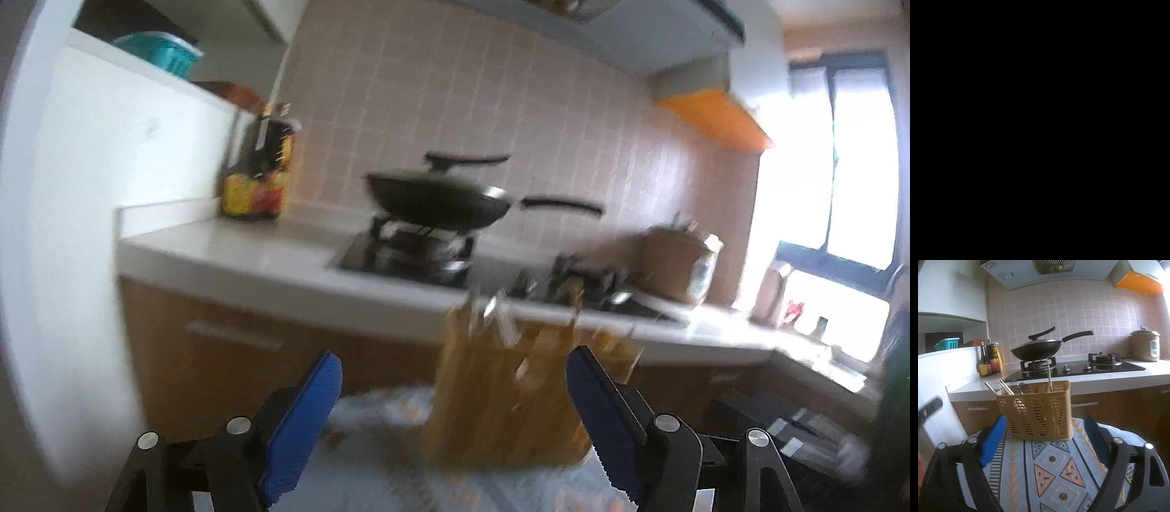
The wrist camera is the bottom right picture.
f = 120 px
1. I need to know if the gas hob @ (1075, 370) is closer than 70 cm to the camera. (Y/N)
Y
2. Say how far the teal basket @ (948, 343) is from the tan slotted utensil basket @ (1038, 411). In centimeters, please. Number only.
85.4
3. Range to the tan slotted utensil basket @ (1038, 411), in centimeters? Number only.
27.0
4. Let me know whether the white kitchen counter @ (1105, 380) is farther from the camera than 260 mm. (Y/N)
Y
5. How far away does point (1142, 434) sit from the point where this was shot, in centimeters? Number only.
45.5
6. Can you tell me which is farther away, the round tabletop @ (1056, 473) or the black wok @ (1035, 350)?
black wok
